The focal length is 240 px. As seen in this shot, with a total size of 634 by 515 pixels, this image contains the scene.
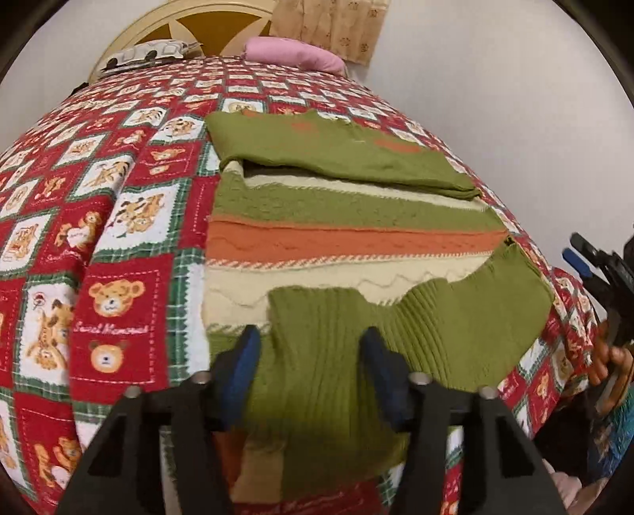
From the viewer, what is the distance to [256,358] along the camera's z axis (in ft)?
0.33

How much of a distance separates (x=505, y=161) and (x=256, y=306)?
62.33 inches

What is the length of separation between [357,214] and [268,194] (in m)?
0.08

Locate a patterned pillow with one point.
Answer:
(147,54)

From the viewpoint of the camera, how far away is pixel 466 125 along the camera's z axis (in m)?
1.15

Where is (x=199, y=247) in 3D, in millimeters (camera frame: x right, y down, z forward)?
(-72, -15, 146)

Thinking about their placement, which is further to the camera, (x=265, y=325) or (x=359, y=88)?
(x=359, y=88)

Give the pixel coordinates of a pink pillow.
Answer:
(293, 56)

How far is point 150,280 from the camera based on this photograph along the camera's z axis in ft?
0.41

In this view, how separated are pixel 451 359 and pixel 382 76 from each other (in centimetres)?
214.8

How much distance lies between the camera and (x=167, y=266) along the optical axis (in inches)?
5.26

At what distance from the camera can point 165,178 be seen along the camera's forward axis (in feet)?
0.62

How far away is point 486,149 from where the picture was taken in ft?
3.51

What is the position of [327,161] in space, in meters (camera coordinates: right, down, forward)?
(0.017, -0.110, 0.229)

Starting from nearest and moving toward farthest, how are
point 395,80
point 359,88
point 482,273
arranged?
point 482,273 < point 359,88 < point 395,80

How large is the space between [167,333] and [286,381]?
6.8cm

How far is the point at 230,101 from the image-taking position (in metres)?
0.34

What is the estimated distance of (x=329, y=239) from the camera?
0.17m

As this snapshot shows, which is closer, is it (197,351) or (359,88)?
(197,351)
